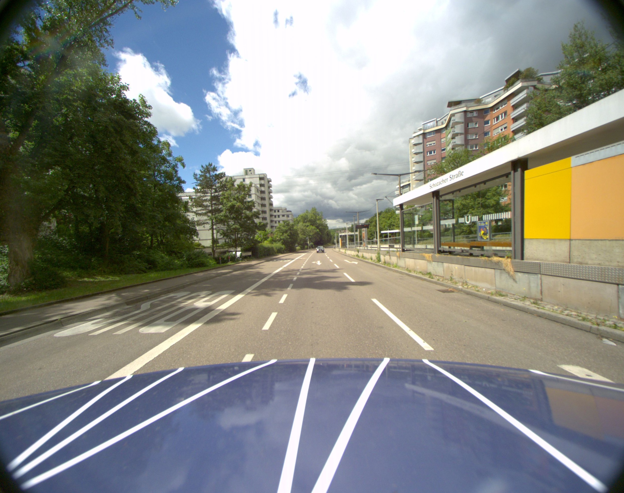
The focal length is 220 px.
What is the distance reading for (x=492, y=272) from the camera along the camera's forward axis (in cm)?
602

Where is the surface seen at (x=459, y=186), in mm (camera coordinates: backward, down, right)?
(-7291, -2078, 4884)

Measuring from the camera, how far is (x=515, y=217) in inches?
208

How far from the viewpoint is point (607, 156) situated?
3618 millimetres

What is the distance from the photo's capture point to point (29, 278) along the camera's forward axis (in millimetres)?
8042

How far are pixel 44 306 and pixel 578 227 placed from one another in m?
12.7

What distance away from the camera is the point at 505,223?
5723 mm

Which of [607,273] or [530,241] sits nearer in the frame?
[607,273]

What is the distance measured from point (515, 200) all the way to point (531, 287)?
205cm

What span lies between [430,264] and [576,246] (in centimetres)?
507

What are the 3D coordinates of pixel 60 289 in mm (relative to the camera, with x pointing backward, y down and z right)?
(-8485, 1566, -9775)

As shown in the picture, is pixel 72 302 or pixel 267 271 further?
pixel 267 271

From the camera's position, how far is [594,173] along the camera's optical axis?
3746 mm

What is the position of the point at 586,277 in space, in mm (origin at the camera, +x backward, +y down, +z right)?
(-3898, 514, 4858)

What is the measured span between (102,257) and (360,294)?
54.3ft

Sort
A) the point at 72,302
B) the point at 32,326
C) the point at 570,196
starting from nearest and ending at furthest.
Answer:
the point at 570,196
the point at 32,326
the point at 72,302

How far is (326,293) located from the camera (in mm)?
7586

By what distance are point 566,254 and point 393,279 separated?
6.09 metres

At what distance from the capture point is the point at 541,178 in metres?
4.63

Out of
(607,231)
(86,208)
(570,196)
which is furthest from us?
(86,208)

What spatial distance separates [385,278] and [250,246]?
2062cm

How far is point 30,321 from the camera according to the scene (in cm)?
518

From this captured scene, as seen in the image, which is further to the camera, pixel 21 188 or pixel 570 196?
pixel 21 188
